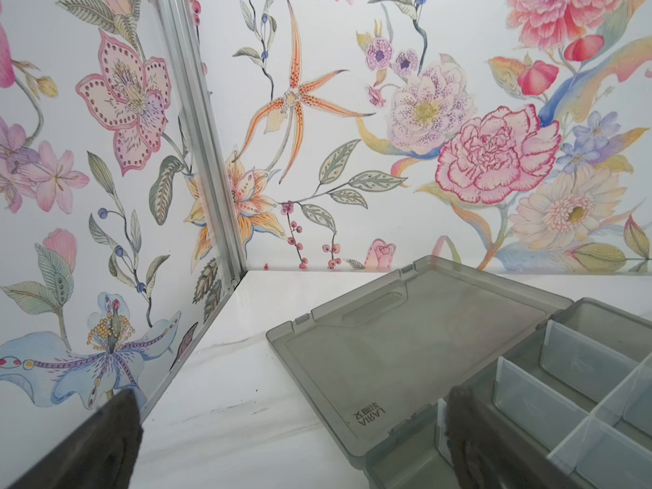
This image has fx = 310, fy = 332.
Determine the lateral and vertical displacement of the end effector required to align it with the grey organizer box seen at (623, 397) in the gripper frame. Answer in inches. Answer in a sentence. To line the gripper up with the grey organizer box seen at (623, 397) in its own frame, it should move 10.3 inches to the right and 5.3 inches down.
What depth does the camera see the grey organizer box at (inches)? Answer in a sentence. The grey organizer box lies at roughly 9.7 inches from the camera.
